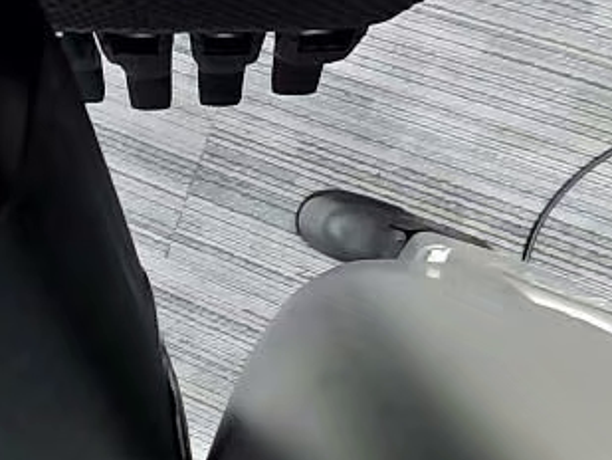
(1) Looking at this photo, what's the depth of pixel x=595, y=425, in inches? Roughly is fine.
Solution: 5 in
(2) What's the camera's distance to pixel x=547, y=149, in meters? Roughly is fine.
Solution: 0.61 m
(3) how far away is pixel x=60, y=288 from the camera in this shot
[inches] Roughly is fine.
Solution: 2 in
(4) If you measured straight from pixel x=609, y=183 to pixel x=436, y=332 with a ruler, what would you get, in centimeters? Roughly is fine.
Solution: 54 cm
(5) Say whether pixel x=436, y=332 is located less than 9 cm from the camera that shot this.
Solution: no
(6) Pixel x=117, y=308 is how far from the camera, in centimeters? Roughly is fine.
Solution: 6 cm
